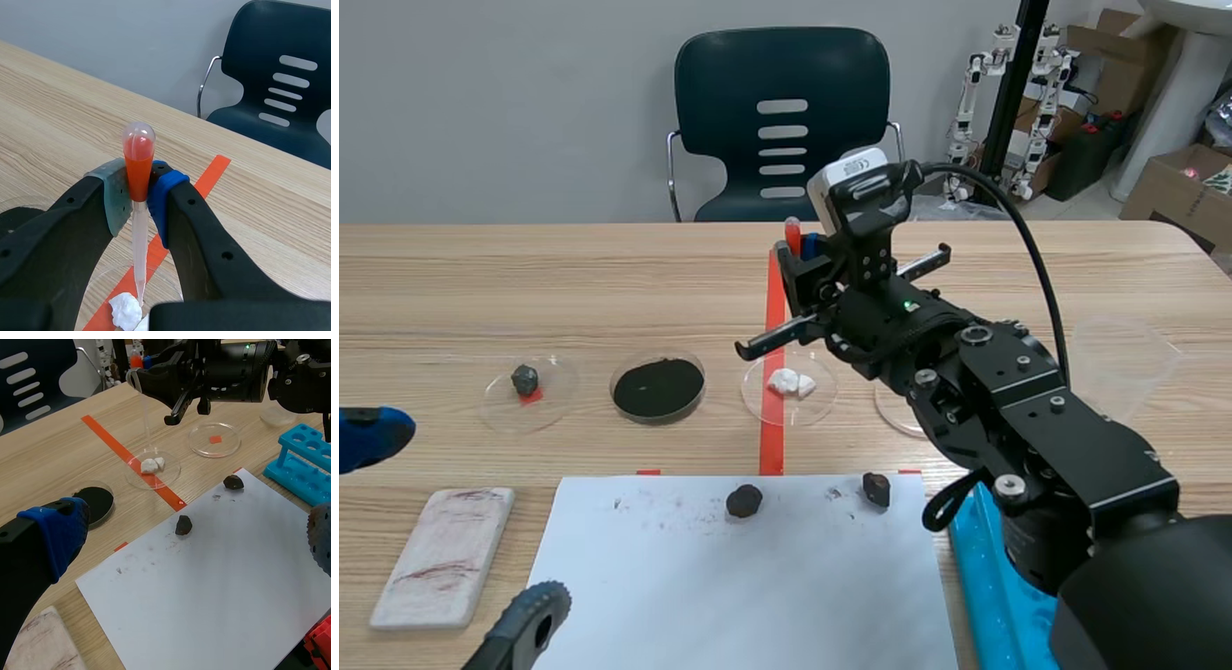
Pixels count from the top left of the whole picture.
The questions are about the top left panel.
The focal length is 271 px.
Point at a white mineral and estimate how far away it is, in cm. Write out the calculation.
Location: (124, 312)
Edges: (111, 314), (140, 308)
Size in the image = √((140 − 111)² + (314 − 308)²) = 30 px
True size ≈ 2.2 cm
Distance = focal length × true size / size in the image = 271 × 2.2 / 30 = 19.9 cm
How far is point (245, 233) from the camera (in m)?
0.273
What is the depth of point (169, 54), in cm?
90.8
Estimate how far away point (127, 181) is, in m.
0.109
